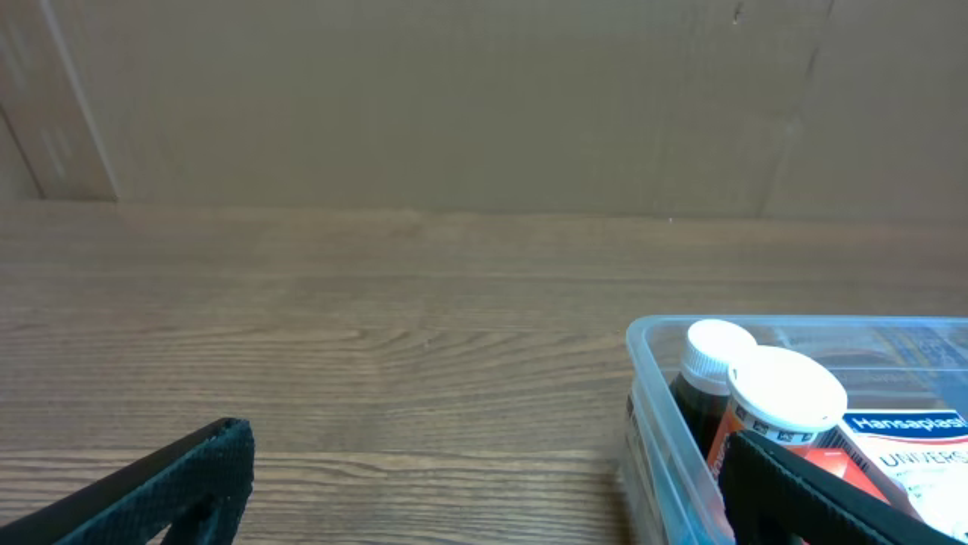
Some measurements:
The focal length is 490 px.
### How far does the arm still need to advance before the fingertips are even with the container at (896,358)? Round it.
Roughly 0.15 metres.

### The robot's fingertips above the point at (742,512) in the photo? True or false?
True.

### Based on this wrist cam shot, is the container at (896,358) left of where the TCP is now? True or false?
False.

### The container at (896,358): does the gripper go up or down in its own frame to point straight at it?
Down.

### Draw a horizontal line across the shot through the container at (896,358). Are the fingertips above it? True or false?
False.

